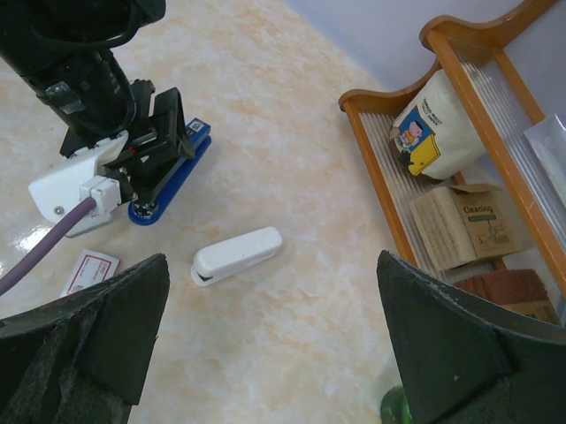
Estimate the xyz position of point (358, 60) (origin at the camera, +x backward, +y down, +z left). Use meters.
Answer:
(-0.636, -0.286, -0.140)

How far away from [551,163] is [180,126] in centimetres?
40.9

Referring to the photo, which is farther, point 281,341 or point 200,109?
point 200,109

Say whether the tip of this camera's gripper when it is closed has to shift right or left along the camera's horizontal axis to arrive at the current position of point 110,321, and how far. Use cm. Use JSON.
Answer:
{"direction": "left", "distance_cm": 4.4}

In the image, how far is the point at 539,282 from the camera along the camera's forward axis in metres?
0.428

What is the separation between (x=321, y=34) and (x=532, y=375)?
68.9cm

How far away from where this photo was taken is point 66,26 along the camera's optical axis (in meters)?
0.210

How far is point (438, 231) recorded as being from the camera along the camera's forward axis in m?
0.439

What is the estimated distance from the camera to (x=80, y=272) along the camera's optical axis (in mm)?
345

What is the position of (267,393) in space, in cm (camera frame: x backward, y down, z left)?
(-35.8, 18.6, 1.6)

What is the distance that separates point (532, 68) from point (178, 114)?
0.480 meters

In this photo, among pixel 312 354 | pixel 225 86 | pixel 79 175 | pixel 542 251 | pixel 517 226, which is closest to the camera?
pixel 79 175

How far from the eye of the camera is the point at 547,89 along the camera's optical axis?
1.555ft

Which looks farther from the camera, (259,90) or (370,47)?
(370,47)

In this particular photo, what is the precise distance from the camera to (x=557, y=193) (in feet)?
1.255

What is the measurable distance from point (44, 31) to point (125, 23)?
5.1cm

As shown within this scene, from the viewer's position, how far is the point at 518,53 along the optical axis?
47.7 cm

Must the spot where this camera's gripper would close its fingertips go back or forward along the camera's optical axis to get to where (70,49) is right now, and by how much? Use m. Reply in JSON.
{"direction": "forward", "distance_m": 0.071}

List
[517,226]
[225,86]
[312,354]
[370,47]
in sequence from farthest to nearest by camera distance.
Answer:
[370,47], [225,86], [517,226], [312,354]

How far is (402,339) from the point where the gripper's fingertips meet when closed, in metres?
0.059

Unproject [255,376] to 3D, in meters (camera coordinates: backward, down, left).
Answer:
(-0.362, 0.170, 0.029)

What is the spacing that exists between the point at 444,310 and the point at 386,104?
0.506m

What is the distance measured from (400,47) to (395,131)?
18.8cm

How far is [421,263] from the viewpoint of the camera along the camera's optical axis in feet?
1.464

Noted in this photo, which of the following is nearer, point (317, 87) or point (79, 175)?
point (79, 175)

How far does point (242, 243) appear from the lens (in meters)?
0.372

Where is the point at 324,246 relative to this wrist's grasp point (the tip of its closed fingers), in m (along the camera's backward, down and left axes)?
(-0.302, 0.021, -0.057)
